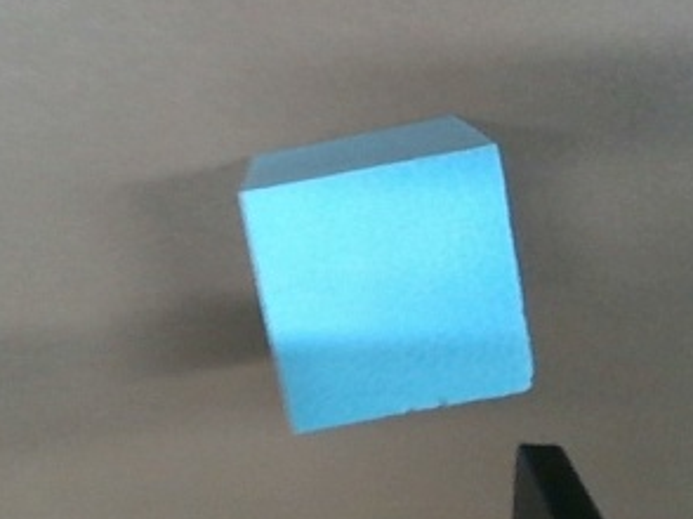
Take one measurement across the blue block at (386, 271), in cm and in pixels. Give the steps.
Actual size: about 5.7 cm
Opposite edges: (259, 295), (512, 249)
Size in the image = sqrt((512 - 259)^2 + (295 - 249)^2) = 257 px
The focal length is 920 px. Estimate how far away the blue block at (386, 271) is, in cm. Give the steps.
Distance = focal length * actual size / size in the image = 920 * 5.7 / 257 = 20.4 cm
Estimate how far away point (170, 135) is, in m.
0.268
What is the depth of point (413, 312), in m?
0.205
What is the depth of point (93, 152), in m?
0.267
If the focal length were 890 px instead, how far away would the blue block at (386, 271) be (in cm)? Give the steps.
Distance = focal length * actual size / size in the image = 890 * 5.7 / 257 = 19.7 cm
